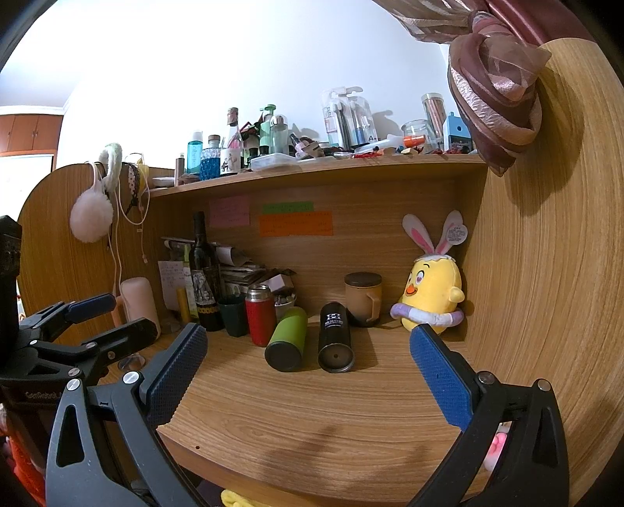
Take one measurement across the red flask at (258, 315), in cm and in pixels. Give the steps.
True size ≈ 5.7 cm
Opposite edges: (247, 317), (274, 313)
Apparent size = √((274 - 247)² + (317 - 313)²) = 27 px
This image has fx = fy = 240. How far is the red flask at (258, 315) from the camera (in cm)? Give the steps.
Depth = focal length × true size / apparent size = 240 × 5.7 / 27 = 50.7 cm
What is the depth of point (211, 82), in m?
0.632
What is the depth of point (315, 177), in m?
0.454
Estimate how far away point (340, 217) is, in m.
0.601
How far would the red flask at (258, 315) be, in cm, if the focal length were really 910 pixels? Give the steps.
Depth = focal length × true size / apparent size = 910 × 5.7 / 27 = 192.1 cm
